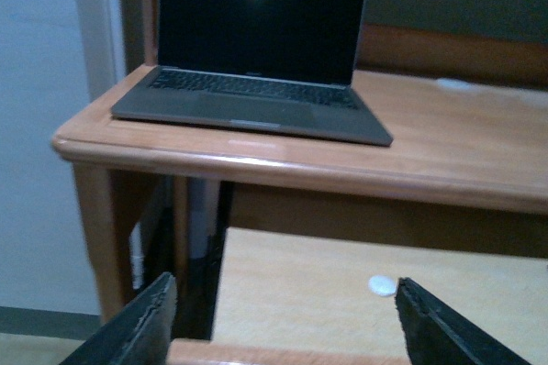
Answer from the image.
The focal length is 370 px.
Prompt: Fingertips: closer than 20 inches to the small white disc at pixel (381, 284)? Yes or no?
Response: yes

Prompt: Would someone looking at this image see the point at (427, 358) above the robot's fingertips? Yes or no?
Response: No.

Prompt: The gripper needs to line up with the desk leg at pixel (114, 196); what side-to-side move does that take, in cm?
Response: My estimate is 15.4 centimeters left.

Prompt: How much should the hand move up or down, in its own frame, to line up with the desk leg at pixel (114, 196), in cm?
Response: In gripper coordinates, the vertical correction needed to align with the desk leg at pixel (114, 196) is 10.7 centimeters down.

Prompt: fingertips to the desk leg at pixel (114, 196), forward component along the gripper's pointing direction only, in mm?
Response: That'd be 260 millimeters.

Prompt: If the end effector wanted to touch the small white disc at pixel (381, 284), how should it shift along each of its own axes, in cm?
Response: It's 10.5 centimeters right, 15.1 centimeters down and 17.3 centimeters forward in the gripper's frame.

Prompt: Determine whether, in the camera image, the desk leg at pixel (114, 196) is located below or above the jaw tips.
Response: The desk leg at pixel (114, 196) appears above the jaw tips in the camera image.

